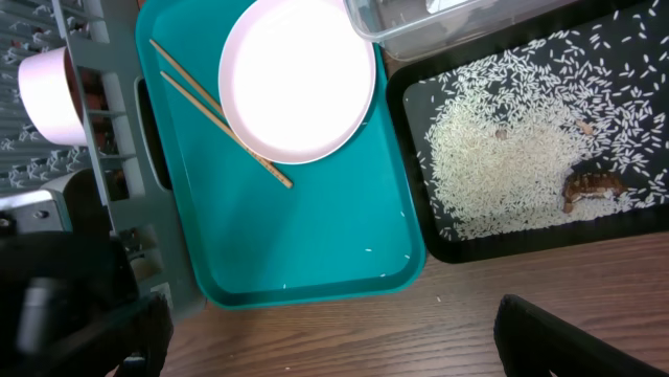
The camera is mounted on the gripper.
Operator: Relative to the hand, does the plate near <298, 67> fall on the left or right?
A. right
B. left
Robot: B
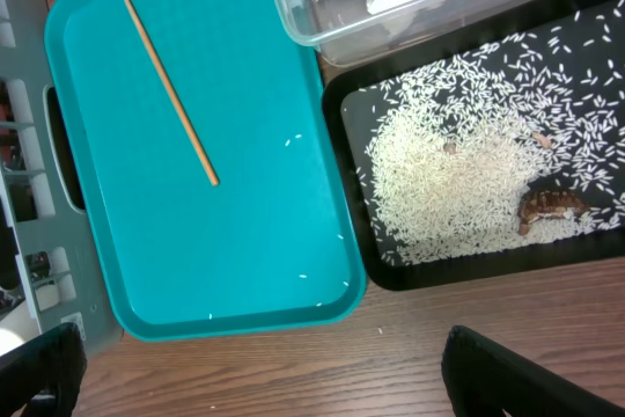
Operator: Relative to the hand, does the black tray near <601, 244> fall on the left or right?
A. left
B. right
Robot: B
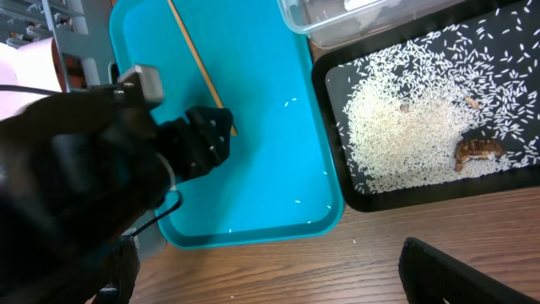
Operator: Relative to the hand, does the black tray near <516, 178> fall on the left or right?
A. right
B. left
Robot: A
